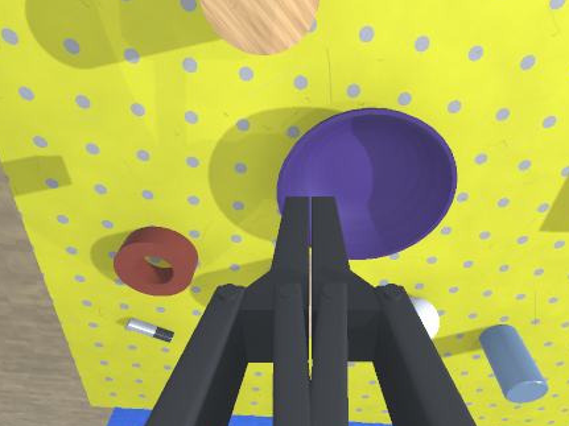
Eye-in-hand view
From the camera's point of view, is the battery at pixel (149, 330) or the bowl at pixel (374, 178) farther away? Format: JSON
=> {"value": "battery"}
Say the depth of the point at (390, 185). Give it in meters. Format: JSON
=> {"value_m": 0.251}
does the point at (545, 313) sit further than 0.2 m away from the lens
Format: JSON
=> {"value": true}
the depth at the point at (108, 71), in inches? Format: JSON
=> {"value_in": 8.5}
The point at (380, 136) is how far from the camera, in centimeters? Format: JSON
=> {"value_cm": 22.8}
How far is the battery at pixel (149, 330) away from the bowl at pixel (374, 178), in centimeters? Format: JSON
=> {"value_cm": 26.6}
